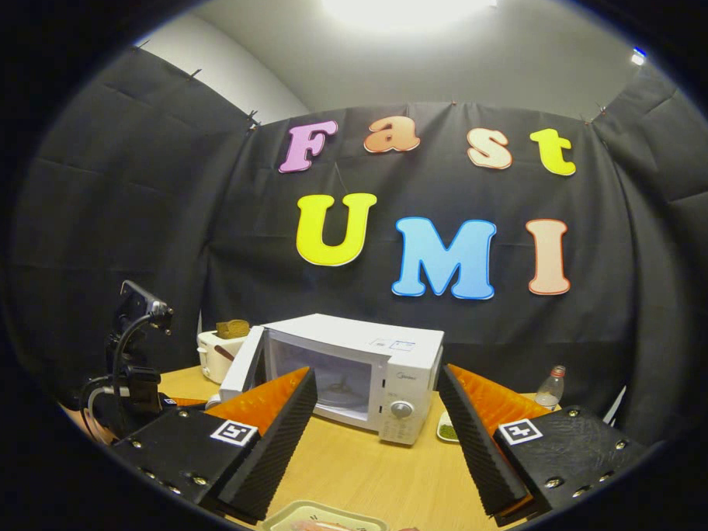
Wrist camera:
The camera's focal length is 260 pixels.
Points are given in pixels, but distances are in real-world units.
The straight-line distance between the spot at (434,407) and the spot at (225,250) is 112.0 cm.
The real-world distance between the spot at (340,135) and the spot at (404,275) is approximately 84.2 cm.
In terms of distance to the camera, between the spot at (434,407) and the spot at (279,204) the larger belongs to the spot at (279,204).
